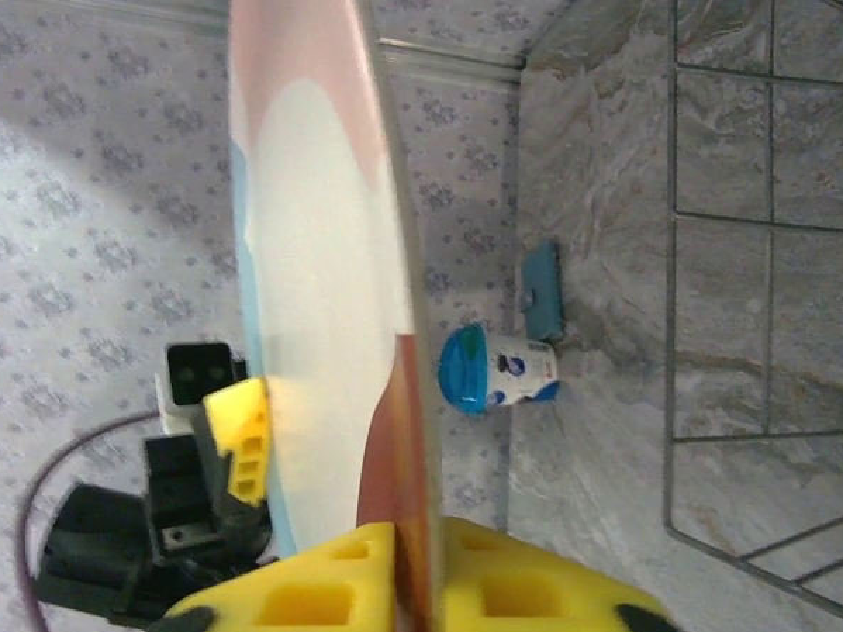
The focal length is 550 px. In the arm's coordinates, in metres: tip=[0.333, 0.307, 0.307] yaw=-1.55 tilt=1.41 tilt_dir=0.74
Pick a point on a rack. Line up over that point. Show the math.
Rack: at (771, 225)
Going straight down, the gripper lands: right of the picture
Gap right in the picture ~ -0.129 m
Gap up in the picture ~ 0.191 m
Picture right, in the arm's axes = (cos(yaw), sin(yaw)) = (cos(-1.55), sin(-1.55)) = (0.021, -1.000)
Picture up, in the arm's axes = (-sin(yaw), cos(yaw)) = (1.000, 0.021)
Move = gap right * picture right + gap up * picture up = -0.129 * (0.021, -1.000) + 0.191 * (1.000, 0.021) = (0.188, 0.133) m
Goal = tip + move = (0.333, 0.307) + (0.188, 0.133) = (0.521, 0.440) m
Distance to move = sqrt(0.188**2 + 0.133**2) = 0.230 m
Lined up already (within 0.02 m)? 0.230 >= 0.02, so no
